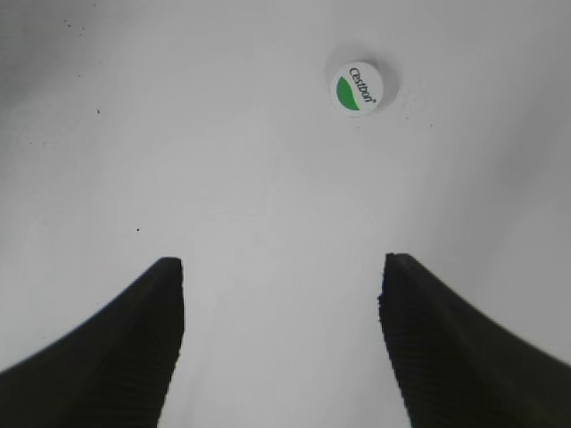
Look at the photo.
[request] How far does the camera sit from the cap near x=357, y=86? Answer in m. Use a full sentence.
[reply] The estimated depth of the cap near x=357, y=86 from the camera is 0.243 metres.
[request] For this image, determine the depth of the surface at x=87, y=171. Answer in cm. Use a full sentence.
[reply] The surface at x=87, y=171 has a depth from the camera of 28.9 centimetres.
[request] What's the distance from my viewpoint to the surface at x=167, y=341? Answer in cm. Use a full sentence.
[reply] The depth of the surface at x=167, y=341 is 10.6 centimetres.
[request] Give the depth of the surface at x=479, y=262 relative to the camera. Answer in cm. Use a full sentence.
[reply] In camera coordinates, the surface at x=479, y=262 has a depth of 26.4 centimetres.
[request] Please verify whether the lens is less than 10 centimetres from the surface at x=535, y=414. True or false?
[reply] True.
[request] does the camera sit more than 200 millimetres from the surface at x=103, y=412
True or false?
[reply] False.
